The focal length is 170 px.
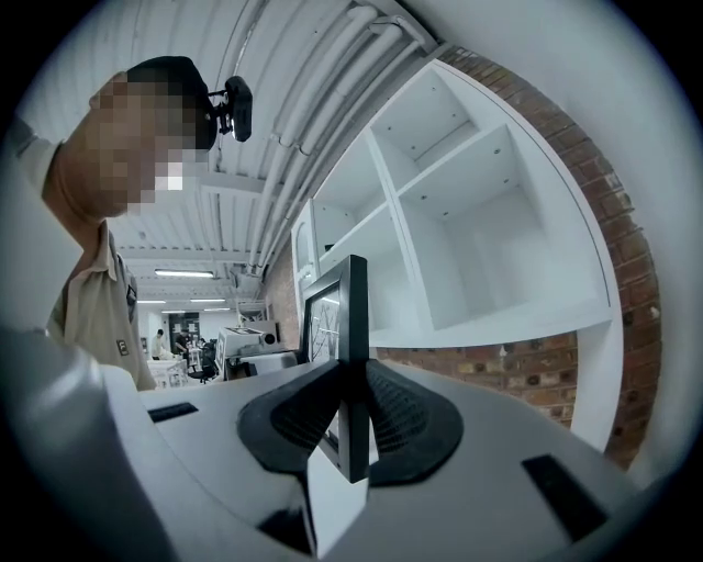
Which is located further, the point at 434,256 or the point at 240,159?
the point at 240,159

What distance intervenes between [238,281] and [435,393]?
4.497m

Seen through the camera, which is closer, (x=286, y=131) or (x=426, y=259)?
(x=426, y=259)

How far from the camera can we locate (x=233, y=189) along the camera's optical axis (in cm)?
138.5

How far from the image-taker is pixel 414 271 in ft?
1.028

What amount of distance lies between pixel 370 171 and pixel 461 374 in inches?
34.59

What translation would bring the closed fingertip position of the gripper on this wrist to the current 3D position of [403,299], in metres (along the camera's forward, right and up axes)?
(0.521, 0.206, -0.028)

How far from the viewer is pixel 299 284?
0.825 metres

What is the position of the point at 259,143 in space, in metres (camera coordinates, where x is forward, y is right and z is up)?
(1.185, -0.881, 1.283)

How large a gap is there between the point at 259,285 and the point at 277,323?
5.182 ft

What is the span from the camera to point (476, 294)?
1.325ft

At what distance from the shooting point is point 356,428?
3.73 inches

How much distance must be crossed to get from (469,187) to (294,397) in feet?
1.597

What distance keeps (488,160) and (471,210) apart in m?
0.184

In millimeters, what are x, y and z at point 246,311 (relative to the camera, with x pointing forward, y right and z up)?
(3441, -2475, -765)

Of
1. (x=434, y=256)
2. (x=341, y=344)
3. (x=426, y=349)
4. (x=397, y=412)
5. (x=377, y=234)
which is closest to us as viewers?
(x=397, y=412)

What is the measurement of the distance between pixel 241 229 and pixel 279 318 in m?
1.661

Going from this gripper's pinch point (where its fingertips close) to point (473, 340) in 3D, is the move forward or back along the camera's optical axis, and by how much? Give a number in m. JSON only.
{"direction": "forward", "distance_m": 0.111}

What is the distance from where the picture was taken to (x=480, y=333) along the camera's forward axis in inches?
8.37

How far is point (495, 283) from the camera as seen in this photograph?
0.363 m

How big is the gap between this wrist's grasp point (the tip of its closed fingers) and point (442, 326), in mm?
268

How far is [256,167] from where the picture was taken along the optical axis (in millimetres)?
1439

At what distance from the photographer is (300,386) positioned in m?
0.072

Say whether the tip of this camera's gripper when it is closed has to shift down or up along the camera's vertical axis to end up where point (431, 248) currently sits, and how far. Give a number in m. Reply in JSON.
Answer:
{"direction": "up", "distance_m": 0.123}

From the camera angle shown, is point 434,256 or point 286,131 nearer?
point 434,256

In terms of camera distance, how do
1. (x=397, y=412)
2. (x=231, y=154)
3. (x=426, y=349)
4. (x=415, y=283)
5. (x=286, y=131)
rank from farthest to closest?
(x=231, y=154) → (x=286, y=131) → (x=426, y=349) → (x=415, y=283) → (x=397, y=412)

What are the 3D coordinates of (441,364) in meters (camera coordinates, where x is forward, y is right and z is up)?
(0.562, 0.346, -0.340)
